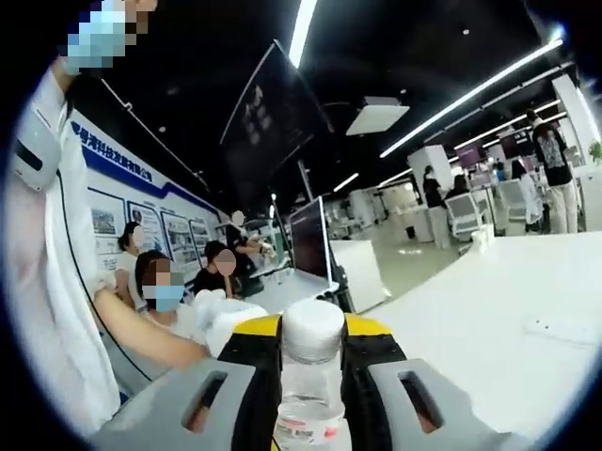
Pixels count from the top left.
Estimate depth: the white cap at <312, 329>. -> About 9 cm
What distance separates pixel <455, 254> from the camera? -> About 265 cm
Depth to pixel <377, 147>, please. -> About 460 cm
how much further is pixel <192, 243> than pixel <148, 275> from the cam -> About 260 cm
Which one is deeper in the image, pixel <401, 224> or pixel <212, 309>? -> Pixel <401, 224>
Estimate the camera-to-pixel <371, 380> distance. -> About 5 cm
